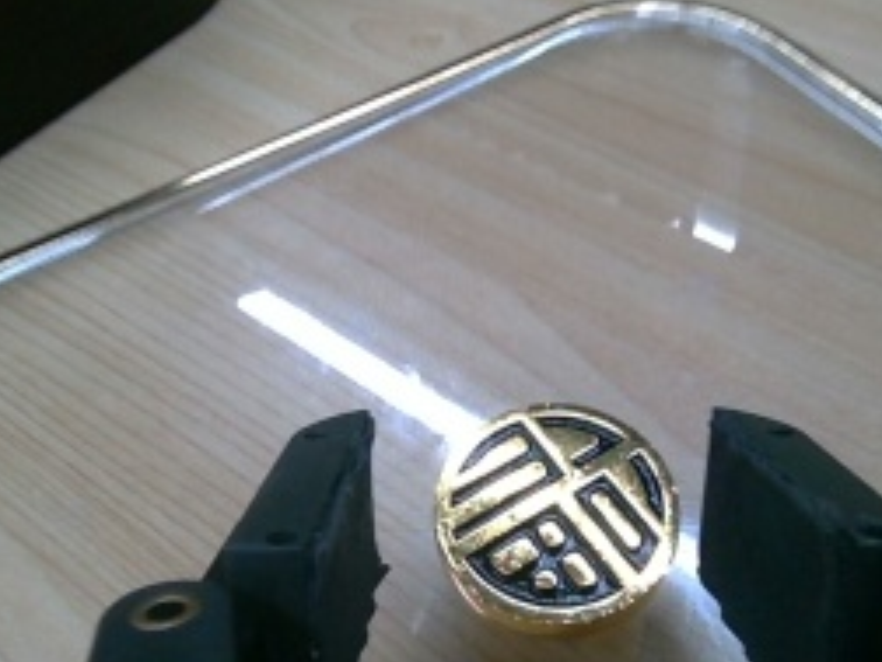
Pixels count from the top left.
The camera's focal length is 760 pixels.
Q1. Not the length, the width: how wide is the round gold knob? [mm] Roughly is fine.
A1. 31 mm

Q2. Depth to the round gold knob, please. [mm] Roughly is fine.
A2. 103 mm

